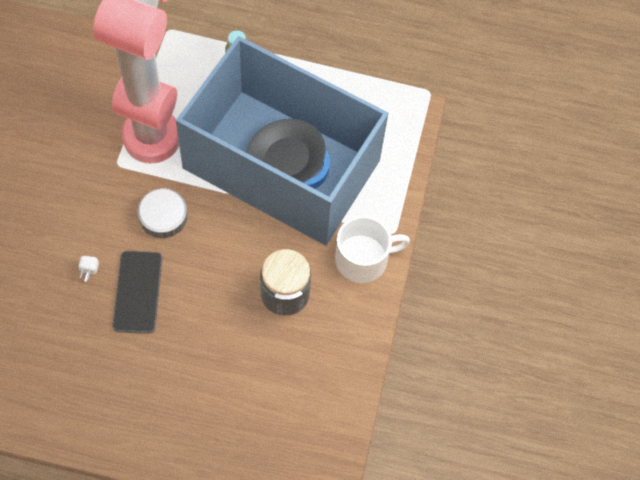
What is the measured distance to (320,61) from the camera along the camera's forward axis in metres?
2.92

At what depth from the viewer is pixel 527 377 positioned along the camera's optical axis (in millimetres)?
2589

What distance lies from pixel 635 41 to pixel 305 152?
1.30 metres

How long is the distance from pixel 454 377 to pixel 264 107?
0.81 metres

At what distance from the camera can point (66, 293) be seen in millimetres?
1979

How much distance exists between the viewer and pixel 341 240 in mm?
2013

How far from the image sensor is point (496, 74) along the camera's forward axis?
9.607ft

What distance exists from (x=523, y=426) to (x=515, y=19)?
42.81 inches

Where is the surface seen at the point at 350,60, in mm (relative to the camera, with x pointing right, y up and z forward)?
(77, 455, 2928)

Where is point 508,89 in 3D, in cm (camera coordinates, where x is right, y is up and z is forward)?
(47.5, 37.9, 291.1)

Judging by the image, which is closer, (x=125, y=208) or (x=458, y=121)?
(x=125, y=208)

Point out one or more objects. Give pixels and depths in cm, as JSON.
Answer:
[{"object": "plate", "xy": [290, 148], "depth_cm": 207.6}, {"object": "can", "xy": [162, 213], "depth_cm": 201.2}]

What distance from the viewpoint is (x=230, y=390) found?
191.8 centimetres

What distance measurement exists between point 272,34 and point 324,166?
972 mm

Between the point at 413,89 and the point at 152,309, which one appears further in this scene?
the point at 413,89

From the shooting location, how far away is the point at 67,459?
6.097 ft

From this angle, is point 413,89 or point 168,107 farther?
point 413,89

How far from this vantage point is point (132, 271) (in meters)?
1.99
